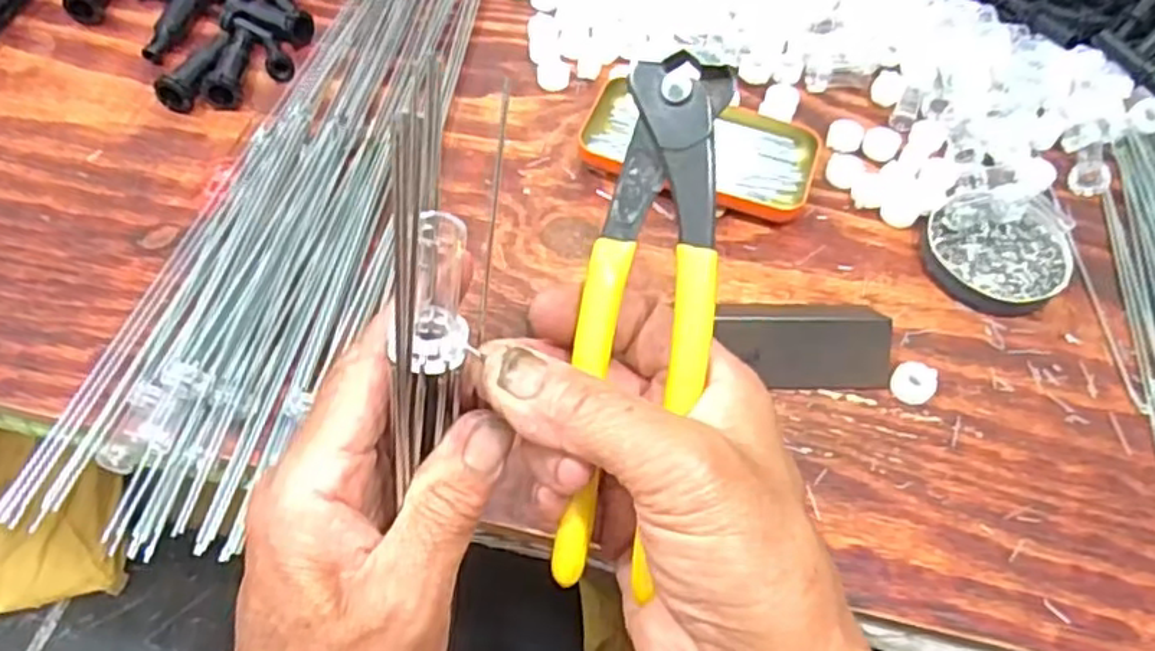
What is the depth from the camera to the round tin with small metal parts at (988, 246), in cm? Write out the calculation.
Edges: (921, 255), (1074, 256)
Actual span parallel to the image plane ≈ 9.0 cm
Apparent span = √((1074 - 921)² + (256 - 255)²) = 153 px
Focal length ≈ 810 px
Depth = focal length · actual span / apparent span = 810 · 9.0 / 153 = 47.6 cm
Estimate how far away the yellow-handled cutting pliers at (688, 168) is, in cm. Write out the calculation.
Edges: (654, 62), (573, 586)
Actual span parallel to the image plane ≈ 16.3 cm
Apparent span = √((654 - 573)² + (586 - 62)²) = 530 px
Depth = focal length · actual span / apparent span = 810 · 16.3 / 530 = 24.9 cm
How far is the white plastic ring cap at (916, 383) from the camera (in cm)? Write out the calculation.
Edges: (889, 383), (938, 383)
Actual span parallel to the image plane ≈ 2.6 cm
Apparent span = 938 - 889 = 49 px
Depth = focal length · actual span / apparent span = 810 · 2.6 / 49 = 43.0 cm
